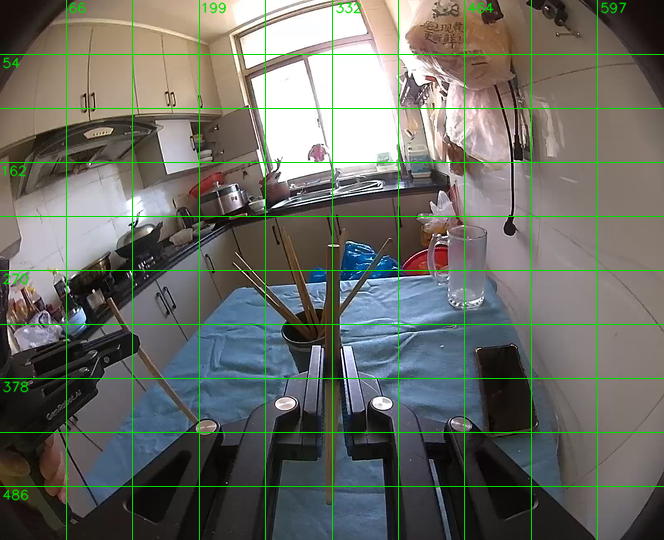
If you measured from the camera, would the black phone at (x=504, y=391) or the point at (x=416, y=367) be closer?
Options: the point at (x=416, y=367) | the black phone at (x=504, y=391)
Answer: the black phone at (x=504, y=391)
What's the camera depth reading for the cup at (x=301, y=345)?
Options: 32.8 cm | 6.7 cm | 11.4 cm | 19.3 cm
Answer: 32.8 cm
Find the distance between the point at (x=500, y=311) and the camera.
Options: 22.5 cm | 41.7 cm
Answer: 41.7 cm
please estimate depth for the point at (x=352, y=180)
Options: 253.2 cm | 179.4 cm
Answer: 179.4 cm
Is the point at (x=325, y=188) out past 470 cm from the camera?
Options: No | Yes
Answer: No
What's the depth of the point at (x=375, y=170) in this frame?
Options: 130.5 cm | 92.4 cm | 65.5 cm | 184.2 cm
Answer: 184.2 cm
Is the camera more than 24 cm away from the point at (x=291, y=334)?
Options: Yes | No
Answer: Yes
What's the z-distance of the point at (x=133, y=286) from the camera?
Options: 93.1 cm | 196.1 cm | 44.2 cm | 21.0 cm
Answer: 93.1 cm
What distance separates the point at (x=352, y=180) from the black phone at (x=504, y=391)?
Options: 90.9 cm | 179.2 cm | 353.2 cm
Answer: 179.2 cm
